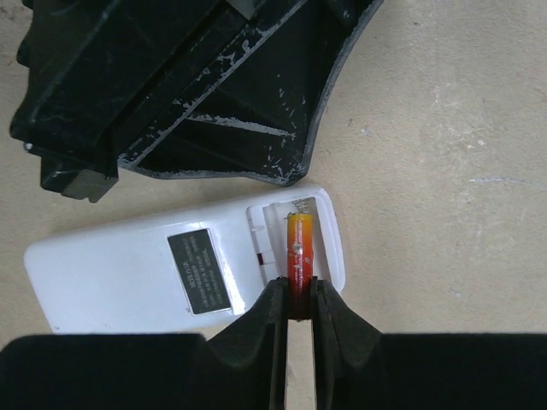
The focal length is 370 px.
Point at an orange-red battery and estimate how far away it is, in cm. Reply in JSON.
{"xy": [300, 252], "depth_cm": 14.5}
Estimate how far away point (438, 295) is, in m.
0.181
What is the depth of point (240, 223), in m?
0.150
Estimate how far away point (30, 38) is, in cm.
6.7
